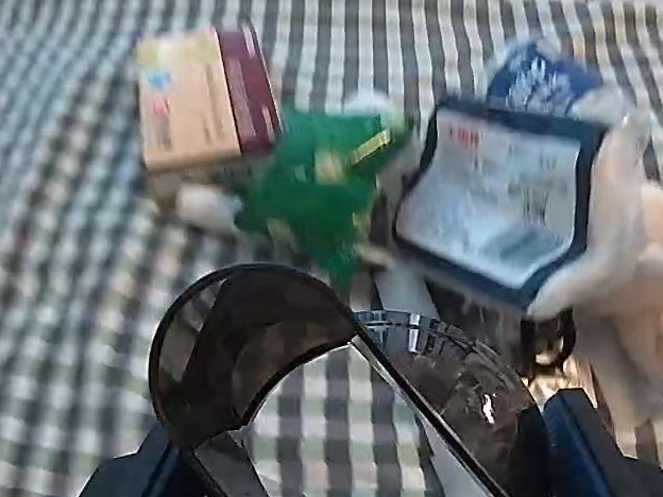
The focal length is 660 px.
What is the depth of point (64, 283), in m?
0.289
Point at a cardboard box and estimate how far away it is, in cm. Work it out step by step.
Pixel: (204, 87)
Edge pixels: (139, 121), (272, 94)
Size in pixels = √((272 − 139)² + (121 − 94)²) = 136 px
Actual size ≈ 7.4 cm
Distance from the camera = focal length × actual size / size in pixels = 660 × 7.4 / 136 = 35.9 cm
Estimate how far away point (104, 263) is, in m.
0.296
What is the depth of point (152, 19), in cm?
42.6
